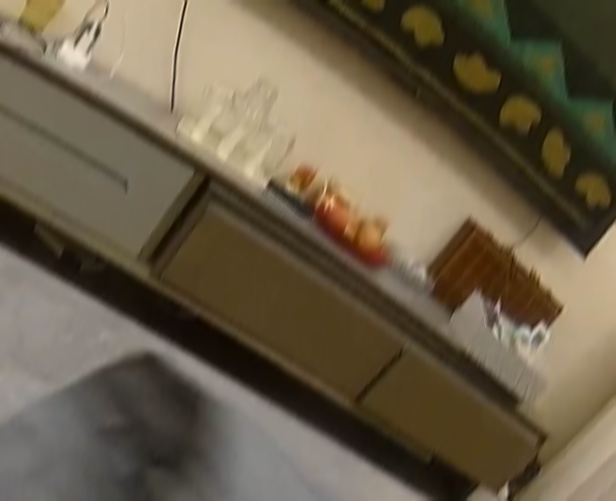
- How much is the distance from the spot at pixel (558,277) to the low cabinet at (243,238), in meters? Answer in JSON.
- {"estimate_m": 1.10}
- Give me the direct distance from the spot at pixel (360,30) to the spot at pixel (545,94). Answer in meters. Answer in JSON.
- {"estimate_m": 0.52}
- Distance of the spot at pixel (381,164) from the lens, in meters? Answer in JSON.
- {"estimate_m": 1.78}
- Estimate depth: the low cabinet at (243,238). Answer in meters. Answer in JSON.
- {"estimate_m": 1.38}
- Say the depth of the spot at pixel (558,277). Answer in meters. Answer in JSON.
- {"estimate_m": 2.00}
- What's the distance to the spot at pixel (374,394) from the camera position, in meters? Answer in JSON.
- {"estimate_m": 1.56}
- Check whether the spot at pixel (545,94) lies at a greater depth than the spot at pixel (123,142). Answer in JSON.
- {"estimate": true}
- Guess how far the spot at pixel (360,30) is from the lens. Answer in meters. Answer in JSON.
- {"estimate_m": 1.56}
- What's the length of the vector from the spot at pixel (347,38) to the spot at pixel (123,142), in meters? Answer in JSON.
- {"estimate_m": 0.62}
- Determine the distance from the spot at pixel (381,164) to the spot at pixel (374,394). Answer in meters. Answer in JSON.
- {"estimate_m": 0.61}
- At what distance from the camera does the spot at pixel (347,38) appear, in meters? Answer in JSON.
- {"estimate_m": 1.57}
